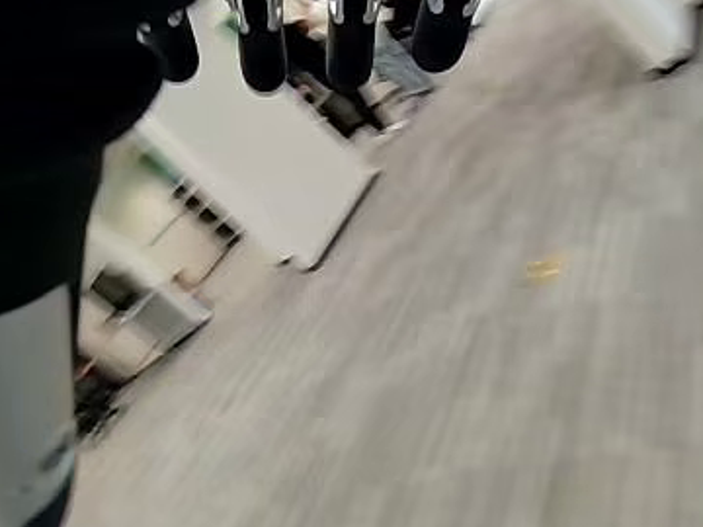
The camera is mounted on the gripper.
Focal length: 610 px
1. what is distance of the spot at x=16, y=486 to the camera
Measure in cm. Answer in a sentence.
The depth at the spot at x=16, y=486 is 9.6 cm.
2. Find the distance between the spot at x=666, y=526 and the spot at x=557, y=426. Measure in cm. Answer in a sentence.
In the real scene, the spot at x=666, y=526 and the spot at x=557, y=426 are separated by 35.3 cm, point to point.
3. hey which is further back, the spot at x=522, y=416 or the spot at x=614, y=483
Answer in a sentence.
Of the spot at x=522, y=416 and the spot at x=614, y=483, the one farther from the camera is the spot at x=522, y=416.
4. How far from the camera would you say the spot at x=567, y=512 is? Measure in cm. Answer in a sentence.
The estimated depth of the spot at x=567, y=512 from the camera is 117.4 cm.
